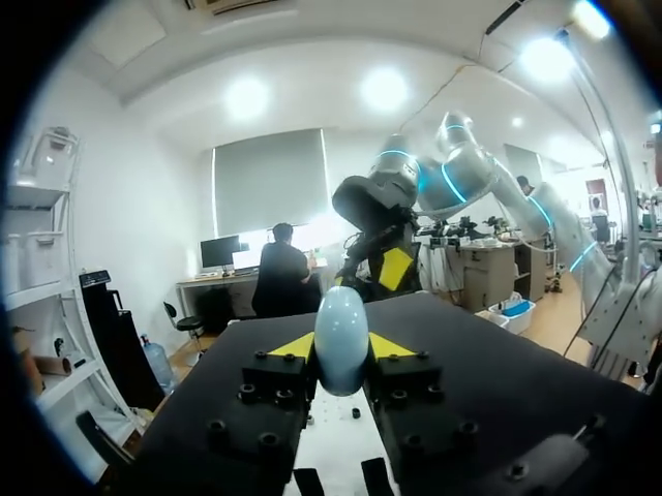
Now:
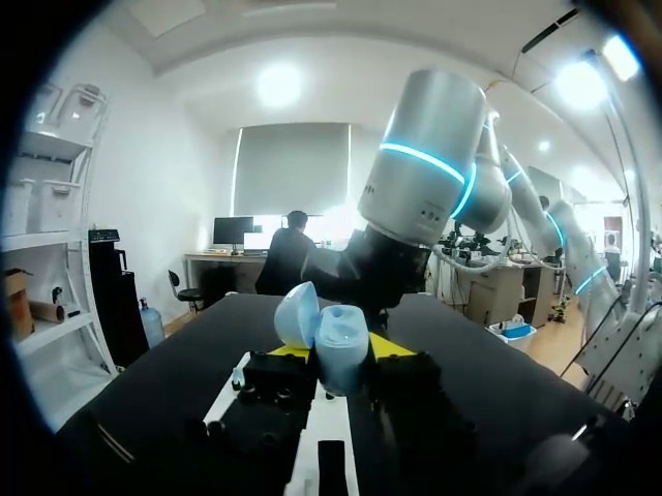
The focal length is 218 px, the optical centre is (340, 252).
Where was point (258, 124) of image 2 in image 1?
[230, 141]
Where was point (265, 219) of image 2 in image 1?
[250, 236]
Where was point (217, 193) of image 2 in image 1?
[199, 217]
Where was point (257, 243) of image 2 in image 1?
[246, 261]
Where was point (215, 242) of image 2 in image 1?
[205, 266]
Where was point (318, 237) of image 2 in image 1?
[305, 246]
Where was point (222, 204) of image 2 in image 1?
[206, 226]
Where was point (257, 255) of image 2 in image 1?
[248, 274]
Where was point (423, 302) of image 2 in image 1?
[422, 301]
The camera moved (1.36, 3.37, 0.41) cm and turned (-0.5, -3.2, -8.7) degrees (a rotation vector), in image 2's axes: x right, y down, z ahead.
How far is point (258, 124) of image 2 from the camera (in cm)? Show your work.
Match in image 1: (230, 141)
Lens distortion: too large to triangulate
Depth by eye ~ 251.0 cm
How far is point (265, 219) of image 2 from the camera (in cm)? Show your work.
Match in image 1: (250, 236)
Lens distortion: small
With the camera's turn undone = (250, 236) rotated by (0.5, 3.2, 8.7) degrees = (267, 222)
Disparity in y = 222 - 219 = 3 px, too small to triangulate
Depth by eye ~ 267.0 cm
